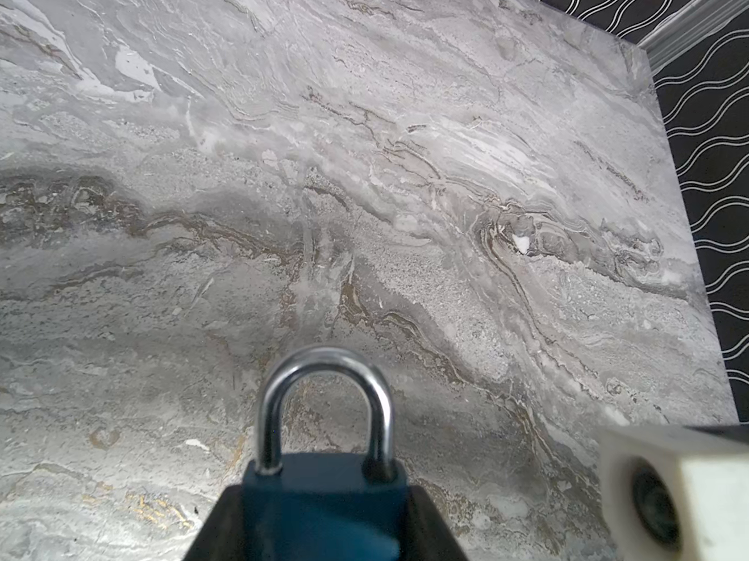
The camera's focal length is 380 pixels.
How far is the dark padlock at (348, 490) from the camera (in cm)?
8.2
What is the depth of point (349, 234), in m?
0.304
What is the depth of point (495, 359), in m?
0.329
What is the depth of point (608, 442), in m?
0.105
